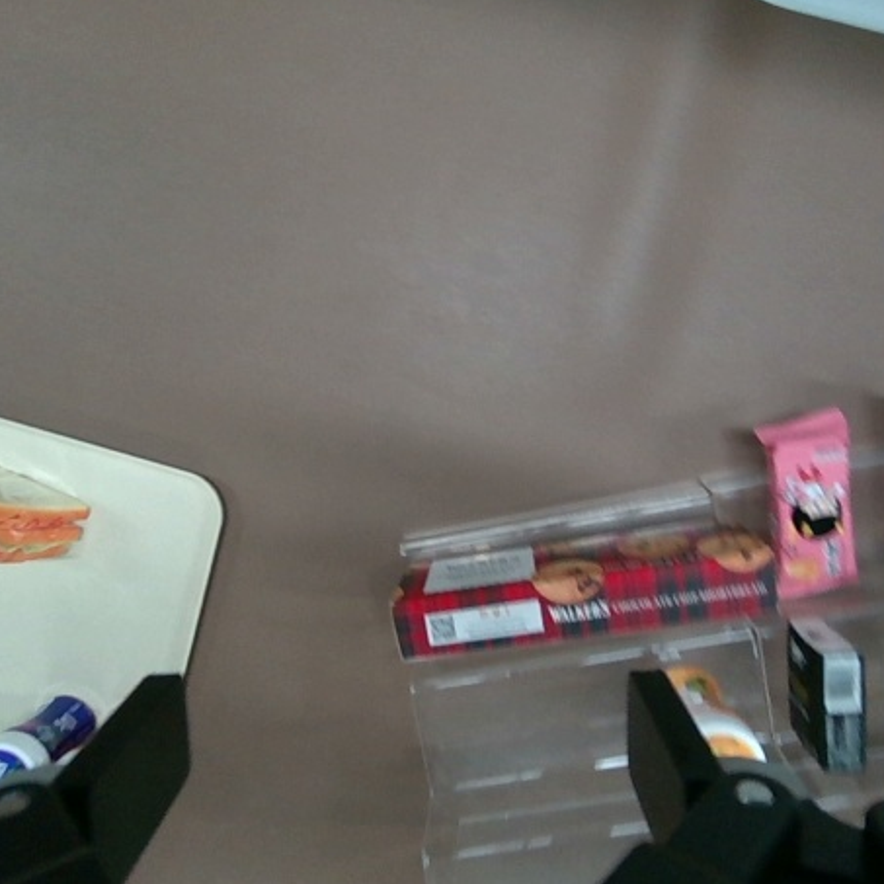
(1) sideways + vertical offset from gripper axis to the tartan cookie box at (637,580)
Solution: Right 4.6 inches; down 3.4 inches
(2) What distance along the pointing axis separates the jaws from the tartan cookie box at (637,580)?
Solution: About 12.0 inches
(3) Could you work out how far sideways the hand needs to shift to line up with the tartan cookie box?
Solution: Right 4.6 inches
